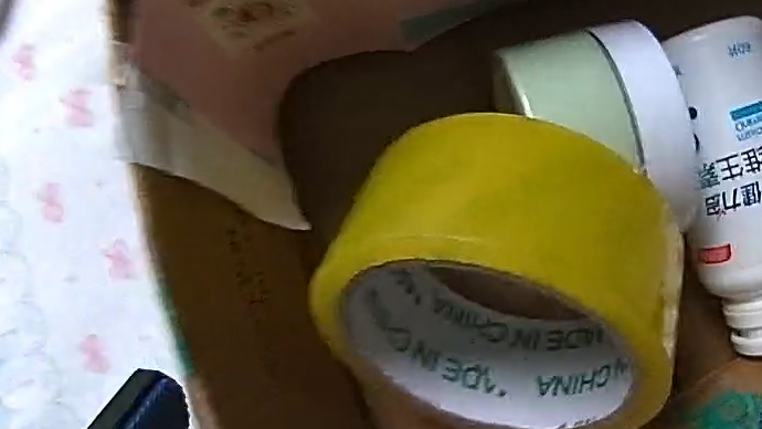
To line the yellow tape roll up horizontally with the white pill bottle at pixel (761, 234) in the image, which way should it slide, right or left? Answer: Right
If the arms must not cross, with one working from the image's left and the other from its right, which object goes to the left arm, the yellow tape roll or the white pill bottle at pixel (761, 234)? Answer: The yellow tape roll
